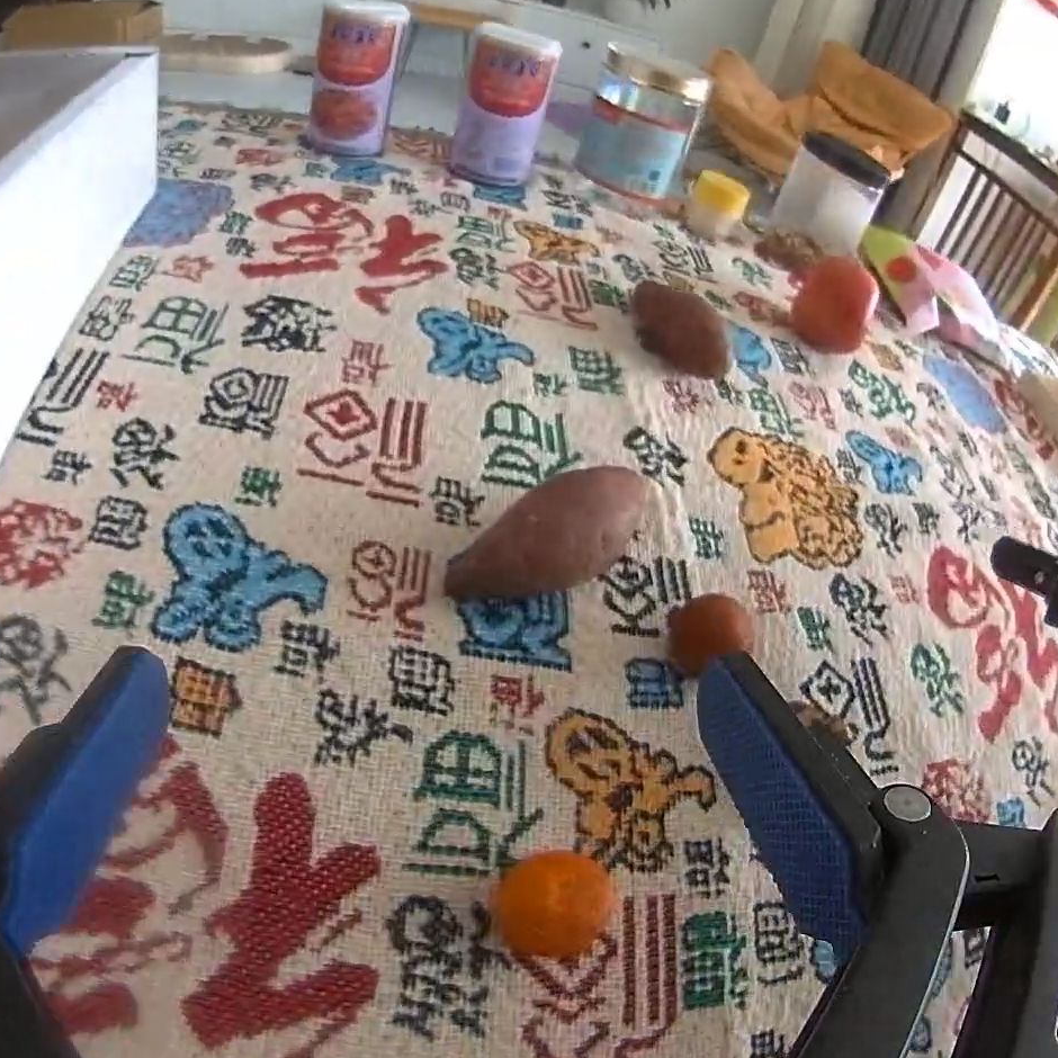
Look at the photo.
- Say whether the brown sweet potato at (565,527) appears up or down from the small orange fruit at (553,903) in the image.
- up
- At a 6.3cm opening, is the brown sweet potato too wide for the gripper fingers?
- no
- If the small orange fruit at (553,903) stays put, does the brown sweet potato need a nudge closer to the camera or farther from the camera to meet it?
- closer
